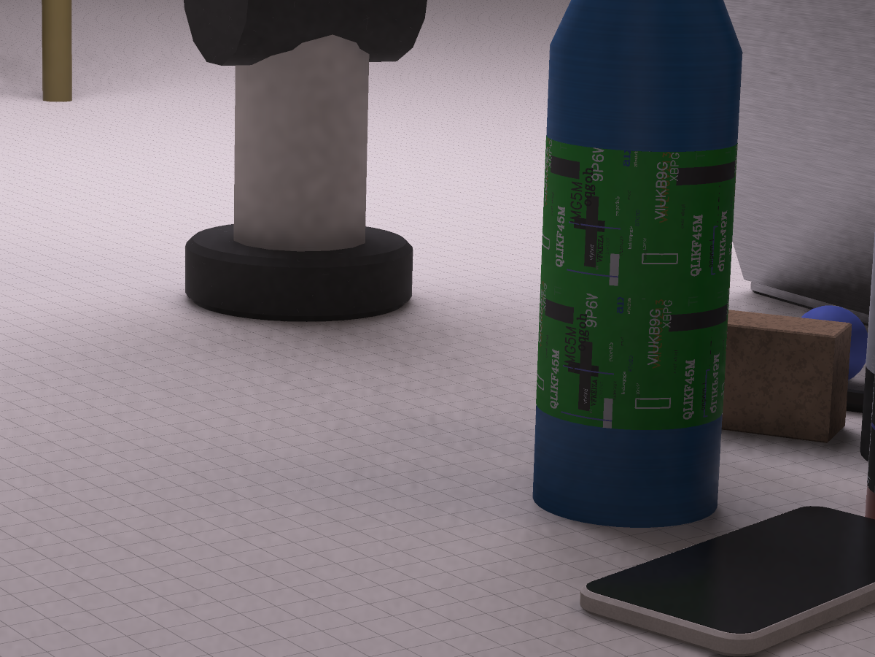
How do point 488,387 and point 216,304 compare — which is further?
point 216,304

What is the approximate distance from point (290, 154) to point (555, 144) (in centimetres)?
39.3

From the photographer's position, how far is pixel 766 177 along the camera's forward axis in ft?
4.343

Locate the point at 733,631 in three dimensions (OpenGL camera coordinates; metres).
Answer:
(0.100, -0.102, -0.783)

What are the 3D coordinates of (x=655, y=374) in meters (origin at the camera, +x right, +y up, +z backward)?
(0.085, -0.018, -0.910)

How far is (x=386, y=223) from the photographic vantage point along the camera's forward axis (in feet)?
5.249

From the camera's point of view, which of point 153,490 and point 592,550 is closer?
point 592,550

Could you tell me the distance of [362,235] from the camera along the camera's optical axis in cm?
132.2

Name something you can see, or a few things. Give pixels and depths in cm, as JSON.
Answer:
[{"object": "box", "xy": [786, 376], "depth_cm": 106.0}]

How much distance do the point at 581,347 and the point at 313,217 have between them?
405 millimetres

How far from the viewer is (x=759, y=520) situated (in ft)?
3.079

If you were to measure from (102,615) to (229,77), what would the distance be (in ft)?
5.549

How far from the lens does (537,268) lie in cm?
145.3

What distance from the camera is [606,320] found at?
90.8cm

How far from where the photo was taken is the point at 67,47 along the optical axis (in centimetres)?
220.0

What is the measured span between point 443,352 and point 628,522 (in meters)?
0.310

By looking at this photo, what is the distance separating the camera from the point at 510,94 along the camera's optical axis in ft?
7.774
